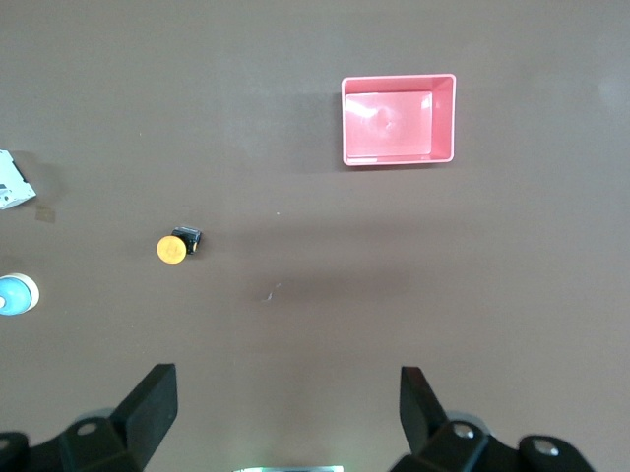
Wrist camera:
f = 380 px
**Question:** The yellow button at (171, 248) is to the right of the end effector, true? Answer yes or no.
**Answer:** no

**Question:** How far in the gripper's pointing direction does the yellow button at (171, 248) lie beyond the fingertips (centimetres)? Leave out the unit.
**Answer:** 35.0

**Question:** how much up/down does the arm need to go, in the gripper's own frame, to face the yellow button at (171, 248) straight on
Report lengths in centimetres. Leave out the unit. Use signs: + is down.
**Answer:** -0.5

